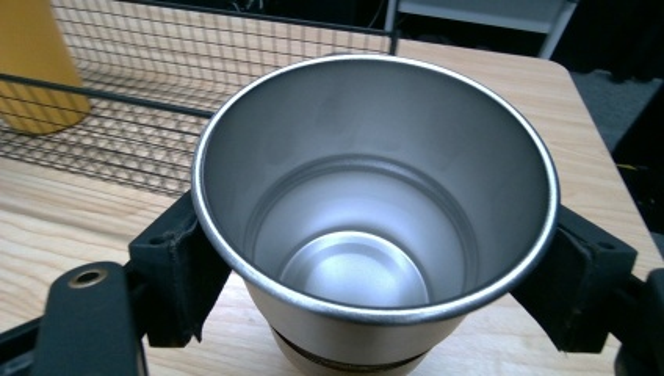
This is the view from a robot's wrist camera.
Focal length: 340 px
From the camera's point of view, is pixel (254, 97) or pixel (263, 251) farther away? pixel (263, 251)
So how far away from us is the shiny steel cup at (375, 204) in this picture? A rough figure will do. 12 cm
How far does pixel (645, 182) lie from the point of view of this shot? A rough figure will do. 109 cm
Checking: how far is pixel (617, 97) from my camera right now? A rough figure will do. 156 cm
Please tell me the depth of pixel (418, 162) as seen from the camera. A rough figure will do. 11 cm
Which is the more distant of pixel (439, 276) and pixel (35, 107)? pixel (35, 107)
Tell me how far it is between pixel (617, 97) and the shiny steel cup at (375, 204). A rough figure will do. 198 cm
